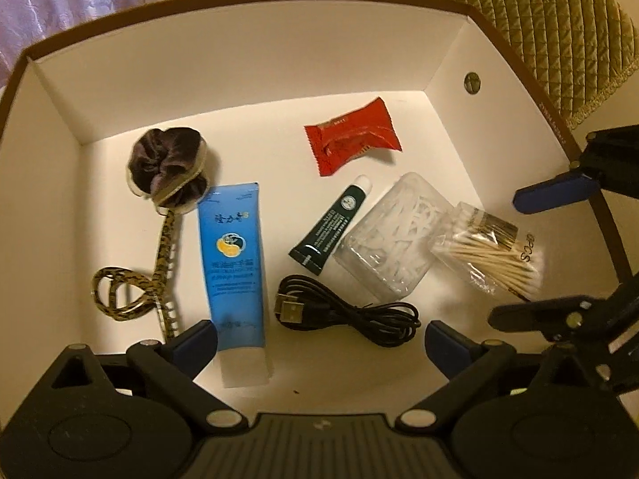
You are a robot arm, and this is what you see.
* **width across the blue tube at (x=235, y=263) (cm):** 4
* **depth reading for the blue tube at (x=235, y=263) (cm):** 20
